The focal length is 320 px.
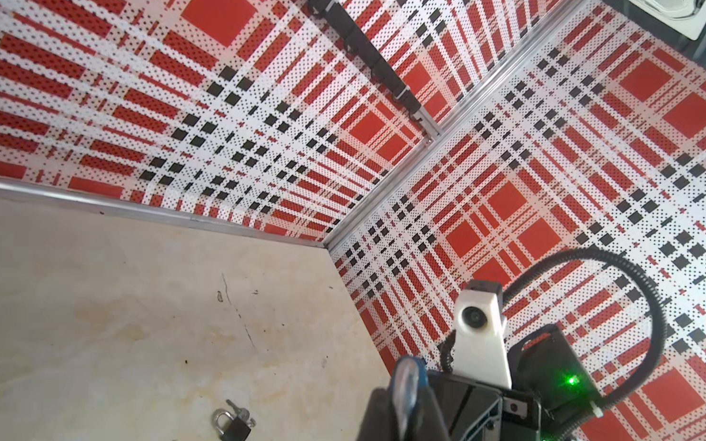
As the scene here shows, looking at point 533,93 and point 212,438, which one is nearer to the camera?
point 212,438

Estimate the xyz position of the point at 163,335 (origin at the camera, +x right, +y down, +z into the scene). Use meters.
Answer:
(-0.260, 0.151, 0.497)

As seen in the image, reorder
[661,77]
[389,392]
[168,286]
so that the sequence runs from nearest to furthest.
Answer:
[389,392] < [168,286] < [661,77]

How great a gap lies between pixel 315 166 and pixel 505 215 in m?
0.473

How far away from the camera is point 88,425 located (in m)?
0.383

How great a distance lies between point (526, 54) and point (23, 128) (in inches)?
37.40

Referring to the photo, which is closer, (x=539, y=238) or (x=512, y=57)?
(x=539, y=238)

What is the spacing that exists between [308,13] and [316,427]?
0.627m

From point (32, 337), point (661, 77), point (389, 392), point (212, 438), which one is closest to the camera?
point (389, 392)

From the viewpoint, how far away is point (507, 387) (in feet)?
0.848

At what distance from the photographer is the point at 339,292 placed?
86.7 cm

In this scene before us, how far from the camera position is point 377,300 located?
0.917 metres

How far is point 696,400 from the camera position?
49.7 cm

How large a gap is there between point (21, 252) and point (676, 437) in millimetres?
1048

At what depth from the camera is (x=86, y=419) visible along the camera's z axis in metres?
0.386

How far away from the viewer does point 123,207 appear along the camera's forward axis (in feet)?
1.983

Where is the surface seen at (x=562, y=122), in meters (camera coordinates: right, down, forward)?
(0.500, -0.219, 0.699)

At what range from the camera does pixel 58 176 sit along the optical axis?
1.849ft

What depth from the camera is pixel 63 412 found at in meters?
0.379

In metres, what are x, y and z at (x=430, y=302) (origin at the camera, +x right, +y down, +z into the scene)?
(0.208, 0.202, 0.823)

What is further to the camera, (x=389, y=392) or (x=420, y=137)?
(x=420, y=137)

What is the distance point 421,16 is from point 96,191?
63.0 cm

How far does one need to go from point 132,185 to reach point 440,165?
0.673m
